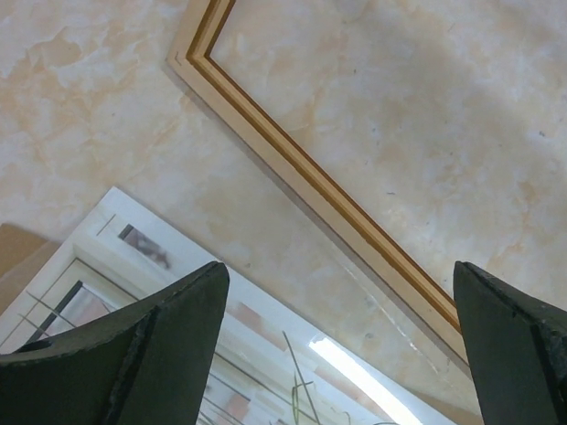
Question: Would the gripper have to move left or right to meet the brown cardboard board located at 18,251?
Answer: left

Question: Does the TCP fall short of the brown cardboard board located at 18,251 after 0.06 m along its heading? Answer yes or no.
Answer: yes

